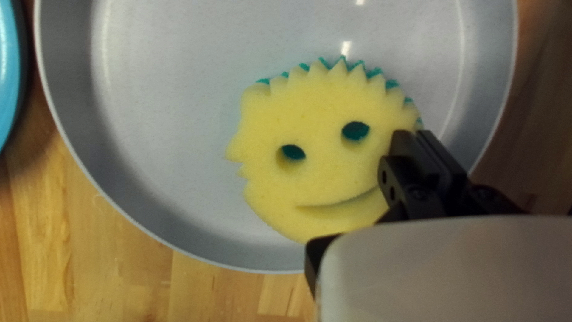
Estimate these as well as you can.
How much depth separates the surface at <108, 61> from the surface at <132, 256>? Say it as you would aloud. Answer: Two inches
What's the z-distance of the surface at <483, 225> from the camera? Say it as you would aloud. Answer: Three inches
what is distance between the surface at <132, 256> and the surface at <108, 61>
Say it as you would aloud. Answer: Five inches
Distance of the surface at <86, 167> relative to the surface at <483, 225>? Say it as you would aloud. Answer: Seven inches
